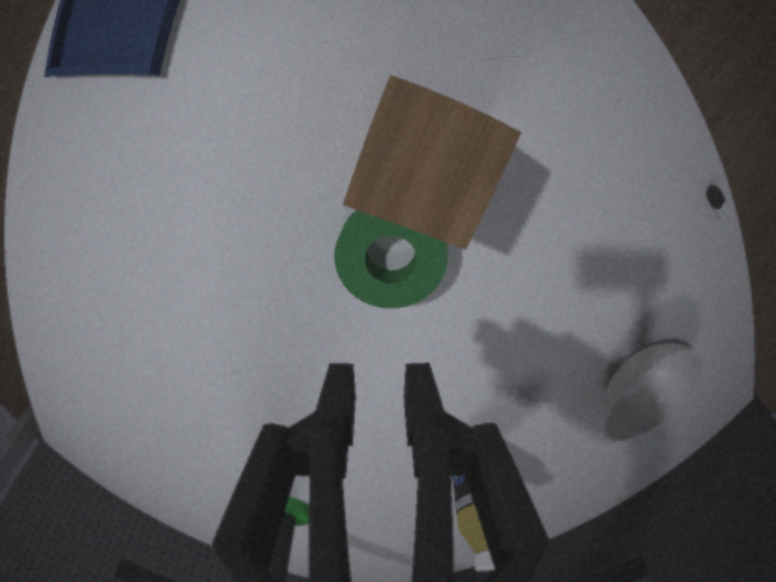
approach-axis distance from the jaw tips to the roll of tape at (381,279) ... 101 millimeters
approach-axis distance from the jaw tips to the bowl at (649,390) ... 97 millimeters
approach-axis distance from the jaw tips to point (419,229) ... 55 millimeters
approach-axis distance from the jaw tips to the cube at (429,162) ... 55 millimeters
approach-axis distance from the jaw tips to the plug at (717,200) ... 93 millimeters
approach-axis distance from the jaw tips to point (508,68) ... 114 millimeters
